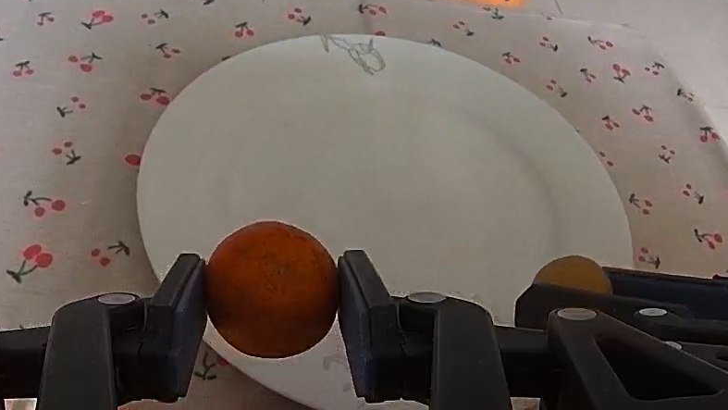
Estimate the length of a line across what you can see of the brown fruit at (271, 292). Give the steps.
Real size ≈ 2.9 cm
Endpoints: (271, 221), (271, 357)
Apparent size = 357 − 221 = 136 px
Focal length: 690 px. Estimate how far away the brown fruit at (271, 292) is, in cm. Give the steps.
Depth = focal length × real size ÷ apparent size = 690 × 2.9 ÷ 136 = 14.7 cm
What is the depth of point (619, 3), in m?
1.181
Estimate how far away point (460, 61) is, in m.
0.347
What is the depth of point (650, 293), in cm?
18.2
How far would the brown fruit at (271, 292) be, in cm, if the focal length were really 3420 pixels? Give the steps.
Depth = focal length × real size ÷ apparent size = 3420 × 2.9 ÷ 136 = 72.9 cm
